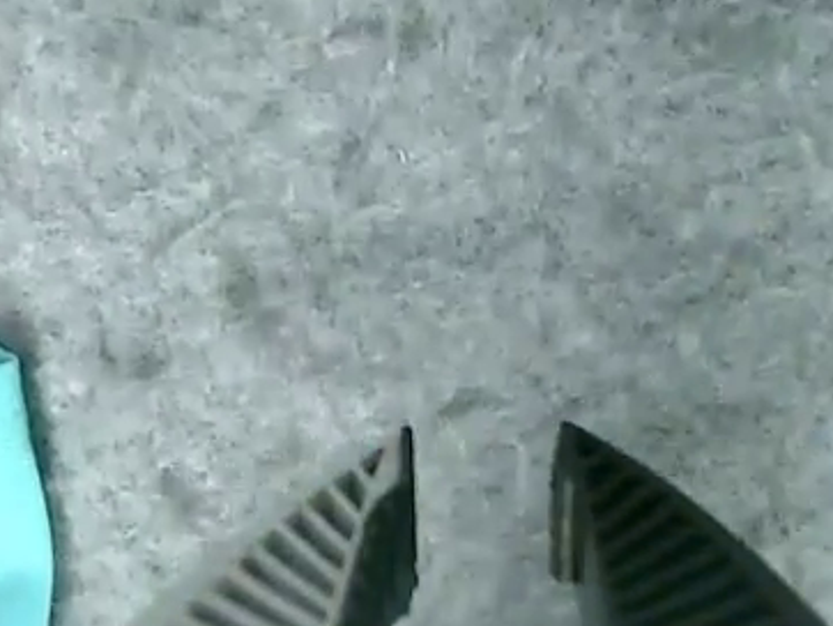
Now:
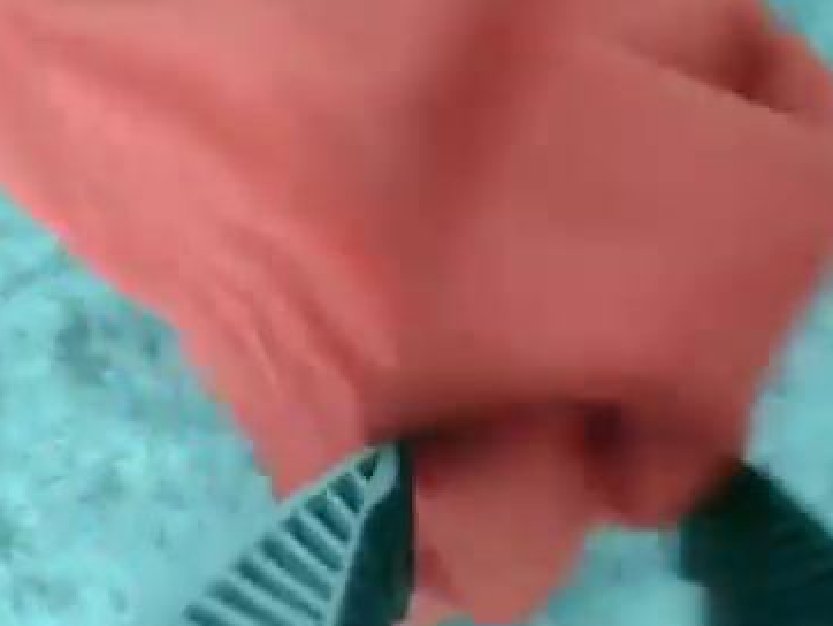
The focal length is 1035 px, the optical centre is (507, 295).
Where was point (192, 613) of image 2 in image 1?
on the gripper
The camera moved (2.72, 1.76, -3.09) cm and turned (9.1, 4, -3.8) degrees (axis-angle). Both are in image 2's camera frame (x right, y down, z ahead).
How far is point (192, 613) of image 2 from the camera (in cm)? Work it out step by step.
In image 1: it moves with the camera, so can't triangulate
Depth ≈ 9.2 cm
